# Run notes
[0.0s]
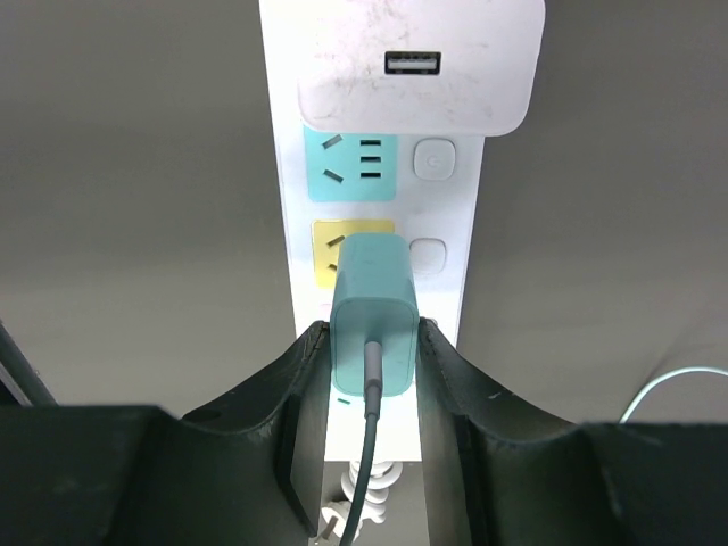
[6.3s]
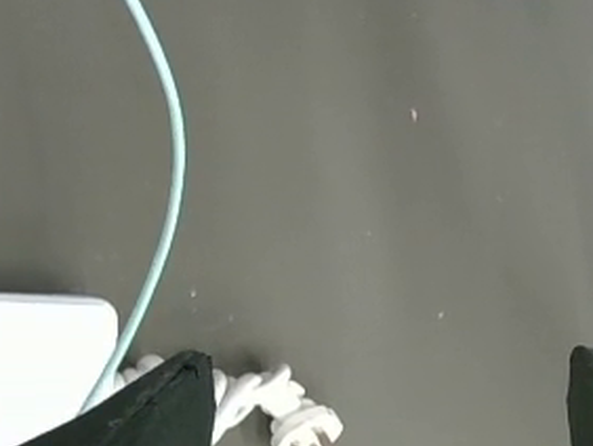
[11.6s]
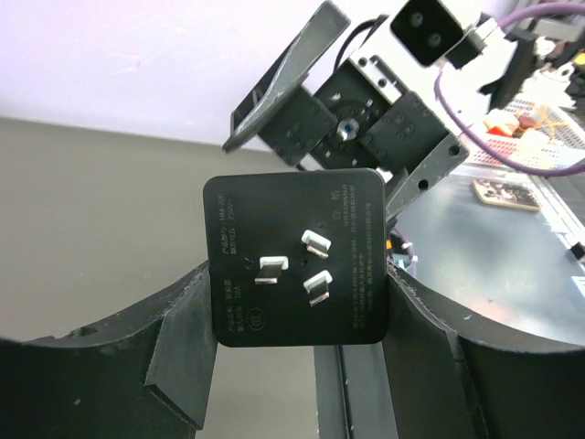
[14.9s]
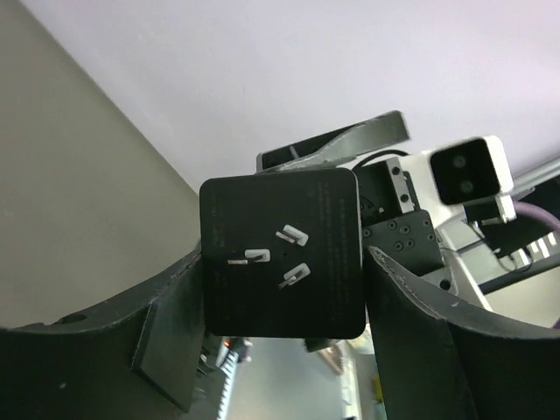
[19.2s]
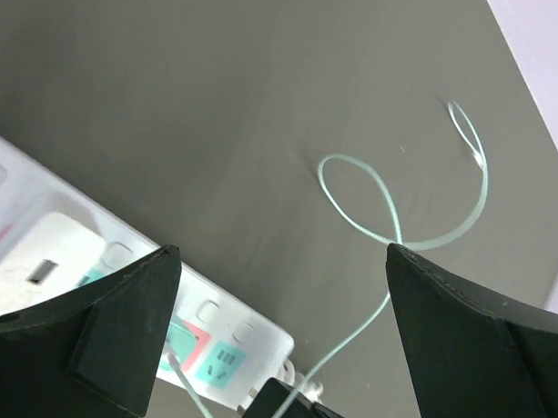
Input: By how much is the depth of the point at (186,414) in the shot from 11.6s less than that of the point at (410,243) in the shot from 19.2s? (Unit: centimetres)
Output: 35.8
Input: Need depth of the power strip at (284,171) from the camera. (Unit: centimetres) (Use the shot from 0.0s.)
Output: 17.0
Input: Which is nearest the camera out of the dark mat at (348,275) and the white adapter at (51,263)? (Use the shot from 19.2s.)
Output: white adapter
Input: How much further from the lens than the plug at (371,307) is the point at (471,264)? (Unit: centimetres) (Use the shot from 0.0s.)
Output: 9.4
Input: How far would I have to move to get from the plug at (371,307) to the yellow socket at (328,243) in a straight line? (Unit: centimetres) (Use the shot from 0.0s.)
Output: 6.1
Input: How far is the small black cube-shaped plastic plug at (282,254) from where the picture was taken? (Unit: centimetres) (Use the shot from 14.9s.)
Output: 12.3
